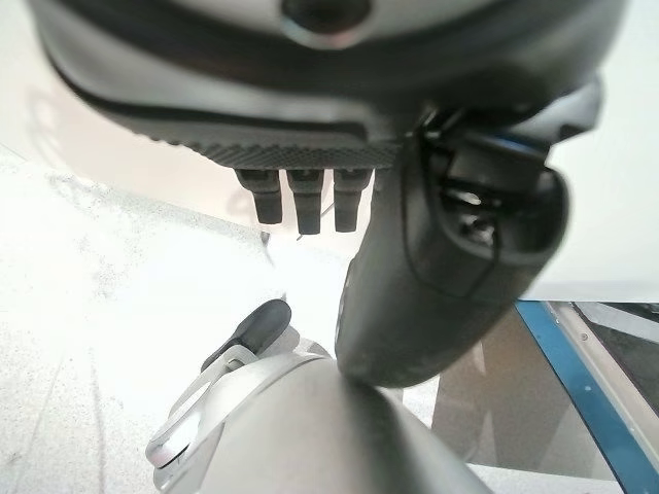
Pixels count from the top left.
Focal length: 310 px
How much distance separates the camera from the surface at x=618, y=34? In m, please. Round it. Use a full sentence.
The distance between the lens and the surface at x=618, y=34 is 0.09 m.
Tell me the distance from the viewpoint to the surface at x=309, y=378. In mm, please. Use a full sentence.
The camera is separated from the surface at x=309, y=378 by 132 mm.
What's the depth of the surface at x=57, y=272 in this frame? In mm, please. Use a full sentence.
From the viewpoint of this photo, the surface at x=57, y=272 is 633 mm away.
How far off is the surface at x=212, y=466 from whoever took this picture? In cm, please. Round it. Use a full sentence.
The camera is separated from the surface at x=212, y=466 by 11 cm.
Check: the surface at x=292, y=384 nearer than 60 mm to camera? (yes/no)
no
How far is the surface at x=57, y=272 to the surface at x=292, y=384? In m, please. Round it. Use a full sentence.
distance from the surface at x=57, y=272 to the surface at x=292, y=384 is roughly 0.74 m
